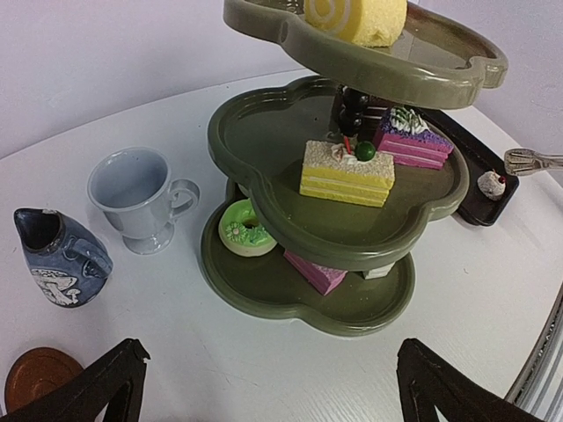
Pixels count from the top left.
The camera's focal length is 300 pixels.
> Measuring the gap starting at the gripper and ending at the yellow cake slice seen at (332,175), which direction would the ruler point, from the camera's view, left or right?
right
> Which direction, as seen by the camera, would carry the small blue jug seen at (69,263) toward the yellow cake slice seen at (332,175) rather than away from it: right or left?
right
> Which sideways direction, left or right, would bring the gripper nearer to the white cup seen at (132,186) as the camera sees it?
left
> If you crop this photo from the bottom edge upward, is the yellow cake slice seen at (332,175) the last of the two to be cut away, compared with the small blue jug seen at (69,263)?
yes
